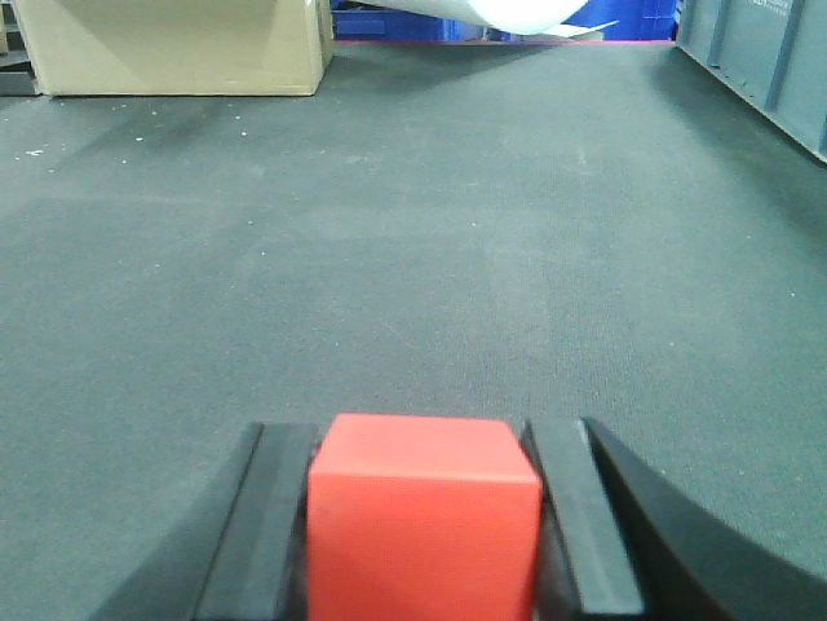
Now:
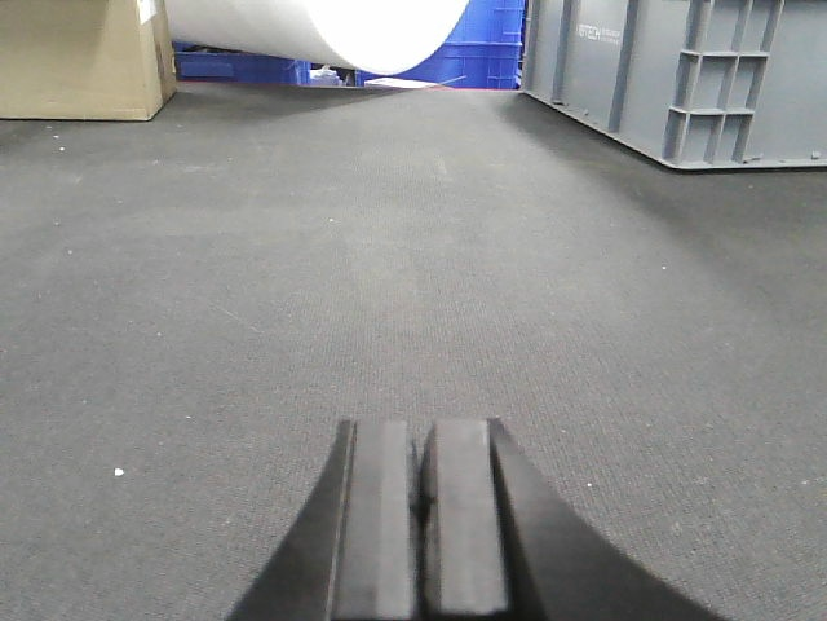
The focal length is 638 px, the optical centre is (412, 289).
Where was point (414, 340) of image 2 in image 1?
[541, 366]
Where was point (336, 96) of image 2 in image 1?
[482, 56]
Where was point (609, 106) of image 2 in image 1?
[769, 78]
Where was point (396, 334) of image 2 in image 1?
[526, 357]
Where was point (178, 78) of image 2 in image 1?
[336, 38]
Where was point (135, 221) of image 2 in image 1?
[309, 221]
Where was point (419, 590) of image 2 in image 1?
on the gripper
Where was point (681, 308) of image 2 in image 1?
[800, 346]
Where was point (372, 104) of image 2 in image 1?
[518, 67]
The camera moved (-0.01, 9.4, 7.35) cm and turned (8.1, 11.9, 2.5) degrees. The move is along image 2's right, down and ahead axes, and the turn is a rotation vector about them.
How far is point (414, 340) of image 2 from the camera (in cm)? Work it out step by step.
Match in image 1: (541, 366)
Lens distortion: small
Without the rotation = (541, 366) rotated by (-8.1, -11.9, -2.5) degrees = (413, 454)
Shift in y = 454 − 340 = 114 px
Pixels from centre = 454 − 289 = 165 px
Depth = (focal length × move down − pixels from centre × move ahead) / shift = (638 × 9.4 − 165 × 7.35) / 114 = (5997.2 − 1212.75) / 114 = 4784.45 / 114 = 42.0 cm
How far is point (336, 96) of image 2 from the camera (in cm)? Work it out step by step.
Match in image 1: (482, 56)
Lens distortion: small
Without the rotation = (482, 56) rotated by (-8.1, -11.9, -2.5) degrees = (341, 154)
Shift in y = 154 − 96 = 58 px
Pixels from centre = 154 − 289 = -135 px
Depth = (focal length × move down − pixels from centre × move ahead) / shift = (638 × 9.4 − (-135) × 7.35) / 58 = (5997.2 − (-992.25)) / 58 = 6989.45 / 58 = 120.5 cm
